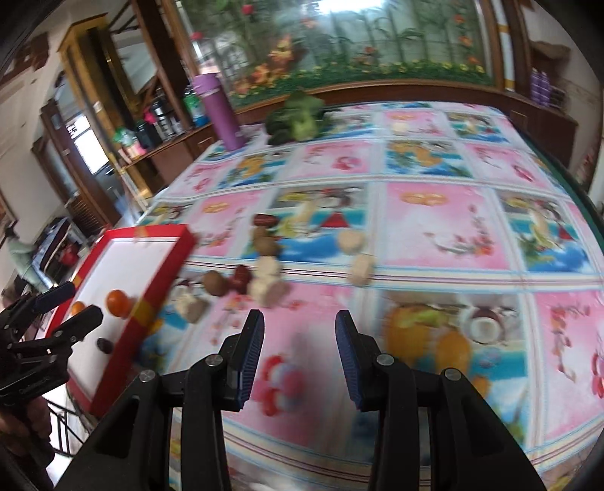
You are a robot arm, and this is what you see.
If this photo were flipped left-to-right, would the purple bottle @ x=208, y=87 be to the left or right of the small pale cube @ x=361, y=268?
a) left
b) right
b) right
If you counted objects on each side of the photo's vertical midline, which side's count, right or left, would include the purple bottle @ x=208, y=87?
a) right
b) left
b) left
